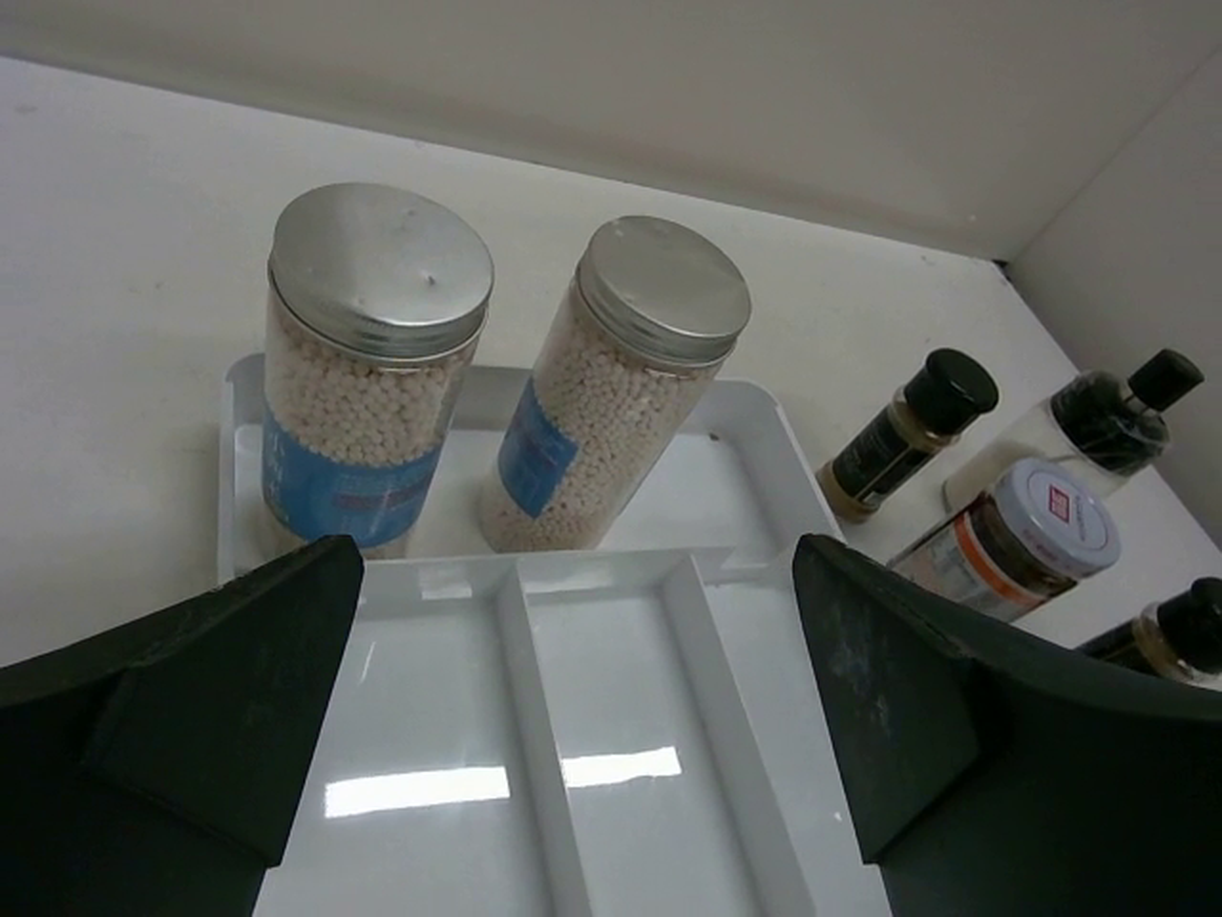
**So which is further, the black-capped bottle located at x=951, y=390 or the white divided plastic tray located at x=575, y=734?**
The black-capped bottle

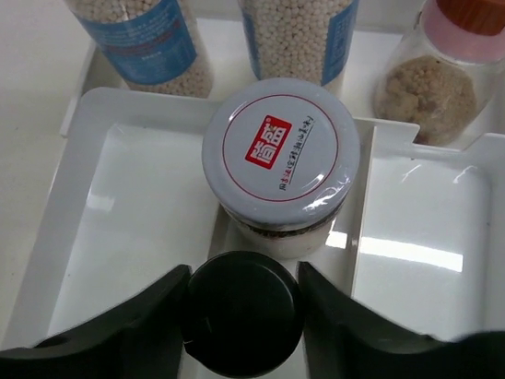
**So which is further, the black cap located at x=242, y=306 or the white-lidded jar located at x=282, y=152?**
The white-lidded jar

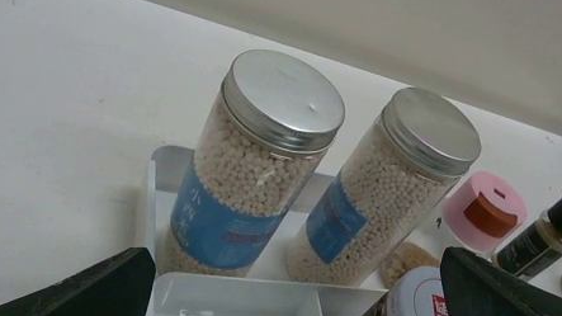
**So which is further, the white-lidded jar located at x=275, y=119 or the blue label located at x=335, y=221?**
The blue label

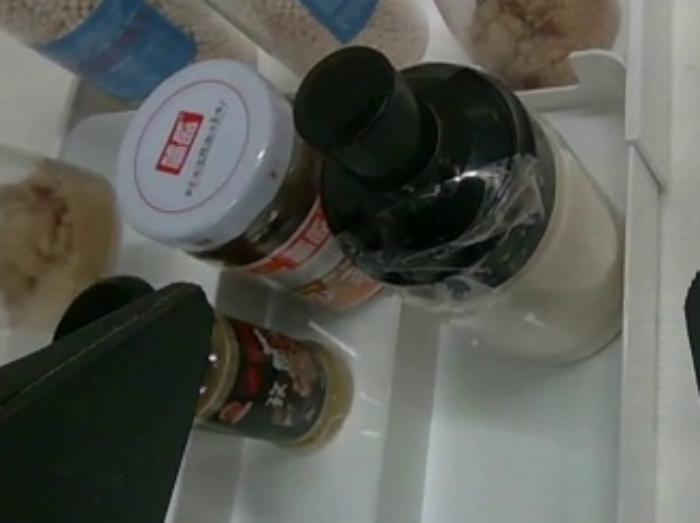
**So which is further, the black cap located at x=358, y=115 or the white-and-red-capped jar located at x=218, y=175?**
The white-and-red-capped jar

